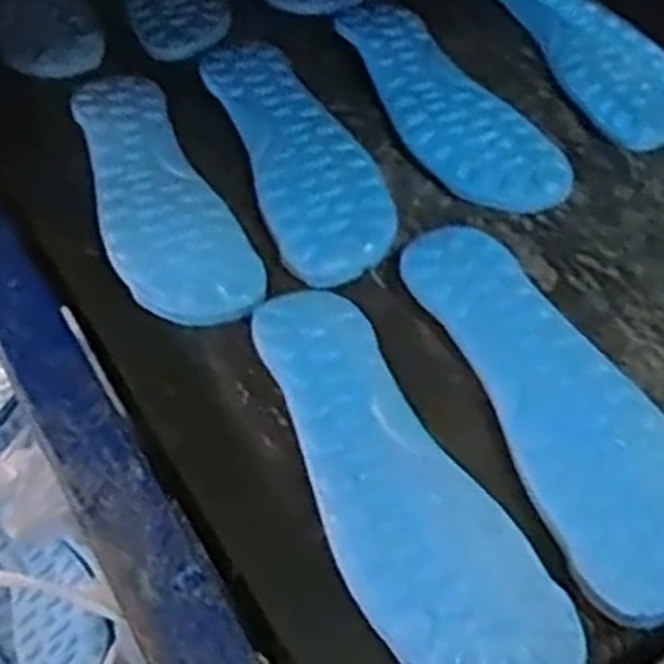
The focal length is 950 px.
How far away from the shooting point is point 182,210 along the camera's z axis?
0.587 meters

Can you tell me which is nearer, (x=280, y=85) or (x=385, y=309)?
(x=385, y=309)

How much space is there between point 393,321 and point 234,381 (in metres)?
0.093

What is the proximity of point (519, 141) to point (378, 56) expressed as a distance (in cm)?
13.1

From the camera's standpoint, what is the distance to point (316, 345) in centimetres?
51.1

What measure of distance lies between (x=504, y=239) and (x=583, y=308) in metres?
0.067

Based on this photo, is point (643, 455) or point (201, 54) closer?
point (643, 455)

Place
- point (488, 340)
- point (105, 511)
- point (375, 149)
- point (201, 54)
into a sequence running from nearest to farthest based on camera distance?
point (105, 511) < point (488, 340) < point (375, 149) < point (201, 54)

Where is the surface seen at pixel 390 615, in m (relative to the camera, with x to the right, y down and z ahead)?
(0.025, 0.124, 0.420)

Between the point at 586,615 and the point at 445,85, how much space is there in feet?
1.231

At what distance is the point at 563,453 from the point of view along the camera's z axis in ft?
1.535

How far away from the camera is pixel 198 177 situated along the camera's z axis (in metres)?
0.603

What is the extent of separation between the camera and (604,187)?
603mm

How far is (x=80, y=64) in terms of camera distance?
2.285 ft

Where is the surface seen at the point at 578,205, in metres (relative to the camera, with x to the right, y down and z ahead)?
(0.151, -0.079, 0.591)

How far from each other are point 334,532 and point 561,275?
21.3 cm

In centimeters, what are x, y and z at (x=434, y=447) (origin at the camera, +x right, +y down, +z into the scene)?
(5.0, 5.6, 47.0)

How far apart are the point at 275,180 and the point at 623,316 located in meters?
0.225

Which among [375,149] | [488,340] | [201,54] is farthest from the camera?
[201,54]

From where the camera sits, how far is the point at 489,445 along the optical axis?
472 millimetres

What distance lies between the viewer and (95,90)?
0.657m

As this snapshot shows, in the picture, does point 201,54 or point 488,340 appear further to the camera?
point 201,54

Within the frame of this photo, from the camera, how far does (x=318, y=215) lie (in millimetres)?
577
